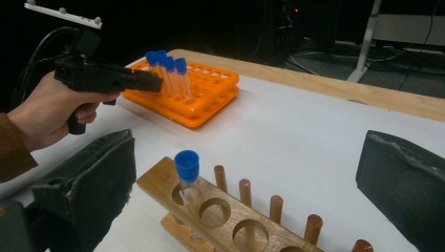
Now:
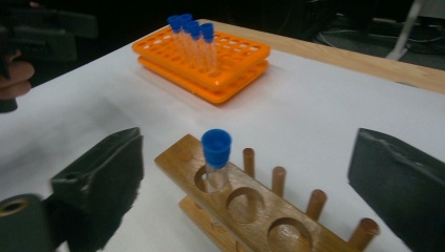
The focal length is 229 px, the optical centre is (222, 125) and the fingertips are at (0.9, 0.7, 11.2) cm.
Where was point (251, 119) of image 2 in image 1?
[224, 139]
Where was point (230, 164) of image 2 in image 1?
[201, 178]
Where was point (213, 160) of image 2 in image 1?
[184, 175]
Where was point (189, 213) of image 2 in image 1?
[170, 229]
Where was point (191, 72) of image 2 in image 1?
[168, 101]
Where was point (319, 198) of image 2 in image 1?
[277, 203]
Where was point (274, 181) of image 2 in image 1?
[241, 191]
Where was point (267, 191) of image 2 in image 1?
[232, 199]
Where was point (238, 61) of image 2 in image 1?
[211, 88]
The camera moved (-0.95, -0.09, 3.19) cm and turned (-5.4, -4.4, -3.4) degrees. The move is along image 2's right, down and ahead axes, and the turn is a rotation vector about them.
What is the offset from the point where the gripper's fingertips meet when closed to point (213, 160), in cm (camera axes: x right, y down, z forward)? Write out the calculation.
Same point in image 1: (184, 175)
Lens distortion: small
Without the rotation = (184, 175) rotated by (5.4, 4.4, 3.4) degrees = (200, 151)
Parallax in x = 200 - 213 = -13 px
Pixels from centre = 200 - 222 = -22 px
Depth = (focal length · move right - pixels from centre · move ahead) / parallax = (229 · (-0.95) - (-22) · 3.19) / (-13) = (-217.55 - (-70.18)) / (-13) = -147.37 / (-13) = 11.3 cm
Right of the camera = (x - centre x) · depth / focal length = (213 - 222) · 11.3 / 229 = -0.4 cm
Down from the camera = (y - centre y) · depth / focal length = (160 - 125) · 11.3 / 229 = 1.7 cm
Offset = (right, down, depth) - fingertips = (-0.4, 1.7, 11.3) - (0.9, 0.7, 11.2) = (-1.3, 1.0, 0.1) cm
Between the fingers? maybe
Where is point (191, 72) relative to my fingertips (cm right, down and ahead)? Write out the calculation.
Same point in image 1: (168, 101)
Lens distortion: small
Without the rotation = (168, 101) rotated by (5.4, 4.4, 3.4) degrees = (188, 77)
Parallax in y = 77 - 72 = 5 px, too small to triangulate
Depth by eye ≈ 33.1 cm
Right of the camera = (x - centre x) · depth / focal length = (191 - 222) · 33.1 / 229 = -4.5 cm
Down from the camera = (y - centre y) · depth / focal length = (72 - 125) · 33.1 / 229 = -7.7 cm
Offset = (right, down, depth) - fingertips = (-4.5, -7.7, 33.1) - (0.9, 0.7, 11.2) = (-5.4, -8.4, 21.9) cm
Between the fingers? no
